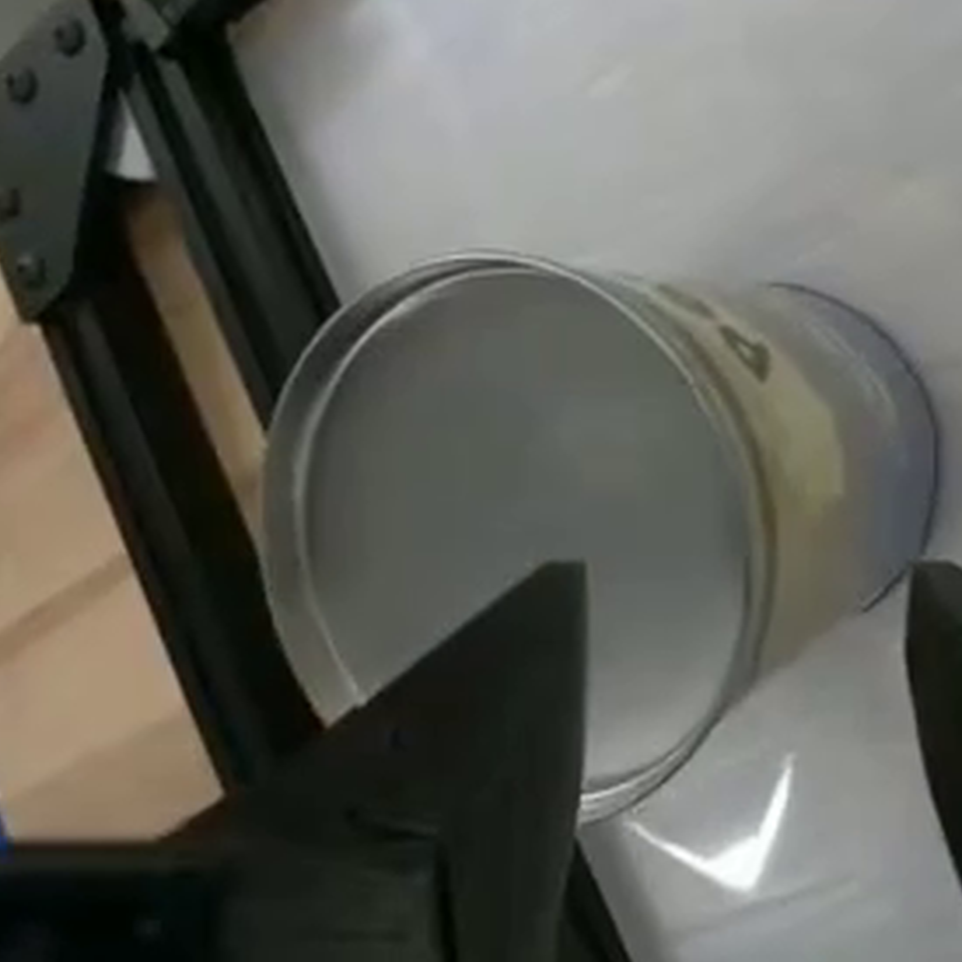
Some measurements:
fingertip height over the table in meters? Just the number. 0.103
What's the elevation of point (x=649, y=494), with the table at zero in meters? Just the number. 0.097
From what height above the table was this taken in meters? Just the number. 0.205
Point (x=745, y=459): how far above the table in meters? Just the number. 0.098
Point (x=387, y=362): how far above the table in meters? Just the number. 0.099
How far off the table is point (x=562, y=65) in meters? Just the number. 0.000
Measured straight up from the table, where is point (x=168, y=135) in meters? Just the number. 0.022
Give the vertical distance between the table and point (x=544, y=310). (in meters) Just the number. 0.098
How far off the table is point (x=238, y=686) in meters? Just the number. 0.019
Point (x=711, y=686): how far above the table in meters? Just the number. 0.096
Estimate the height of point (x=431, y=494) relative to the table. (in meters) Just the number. 0.099
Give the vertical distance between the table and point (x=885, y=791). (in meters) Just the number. 0.000
